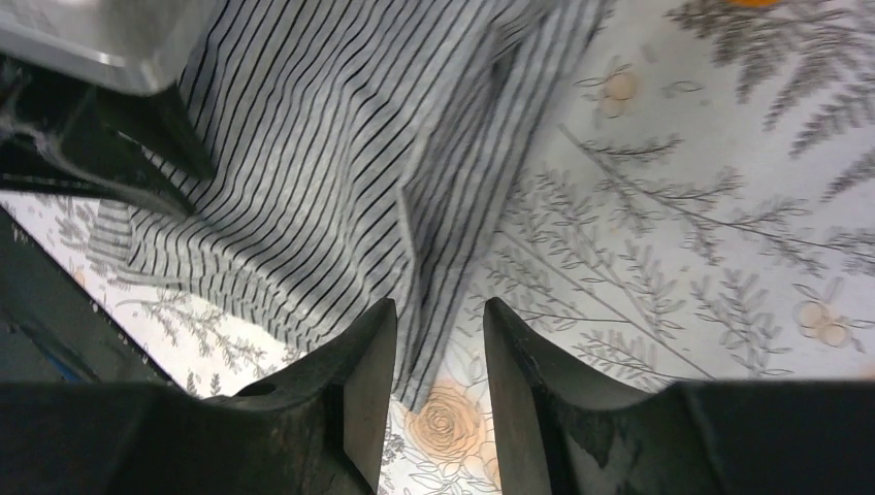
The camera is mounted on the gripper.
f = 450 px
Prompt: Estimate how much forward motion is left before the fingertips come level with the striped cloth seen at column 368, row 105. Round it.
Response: 8cm.

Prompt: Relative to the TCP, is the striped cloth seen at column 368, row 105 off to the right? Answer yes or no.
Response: No.

